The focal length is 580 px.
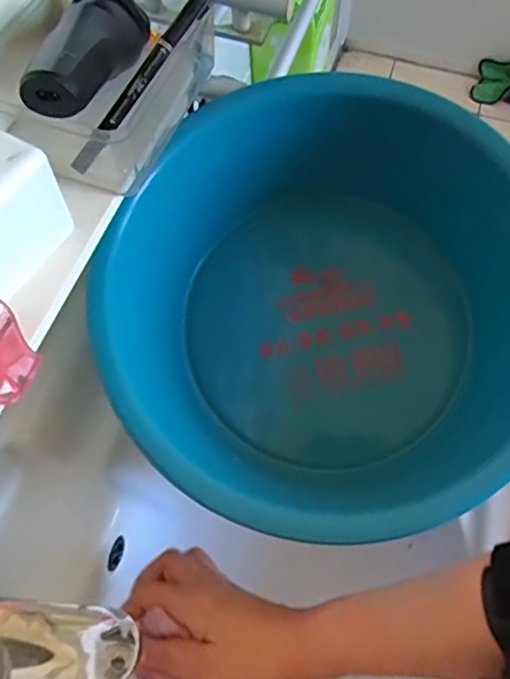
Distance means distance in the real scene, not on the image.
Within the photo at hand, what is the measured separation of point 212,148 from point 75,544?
14.23 inches

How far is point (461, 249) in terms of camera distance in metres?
0.563

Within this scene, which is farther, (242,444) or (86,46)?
(242,444)

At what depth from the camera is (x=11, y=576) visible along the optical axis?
0.483 m

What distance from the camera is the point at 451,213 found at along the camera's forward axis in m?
0.548

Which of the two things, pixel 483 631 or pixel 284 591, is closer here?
pixel 483 631

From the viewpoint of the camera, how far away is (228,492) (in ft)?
1.353

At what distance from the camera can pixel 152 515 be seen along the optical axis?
563mm

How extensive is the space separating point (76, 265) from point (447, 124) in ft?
1.101

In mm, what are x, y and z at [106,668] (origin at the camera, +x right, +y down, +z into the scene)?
(-85, 187, 365)

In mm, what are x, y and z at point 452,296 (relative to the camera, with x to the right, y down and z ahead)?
(217, -48, 626)

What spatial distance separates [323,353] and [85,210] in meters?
0.287

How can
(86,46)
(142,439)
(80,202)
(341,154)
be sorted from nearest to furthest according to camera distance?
(86,46), (80,202), (142,439), (341,154)

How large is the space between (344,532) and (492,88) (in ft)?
6.661

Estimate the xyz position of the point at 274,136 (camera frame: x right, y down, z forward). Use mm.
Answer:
(19, -196, 540)

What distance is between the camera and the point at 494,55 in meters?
1.904

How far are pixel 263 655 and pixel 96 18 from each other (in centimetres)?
40.2

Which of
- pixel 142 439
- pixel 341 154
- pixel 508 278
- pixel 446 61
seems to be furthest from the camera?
pixel 446 61

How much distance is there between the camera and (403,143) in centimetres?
52.5

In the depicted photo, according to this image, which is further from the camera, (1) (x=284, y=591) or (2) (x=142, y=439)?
(1) (x=284, y=591)

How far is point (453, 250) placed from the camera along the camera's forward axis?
0.579m

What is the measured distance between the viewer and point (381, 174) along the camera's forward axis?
0.570 meters

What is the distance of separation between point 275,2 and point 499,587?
416 millimetres
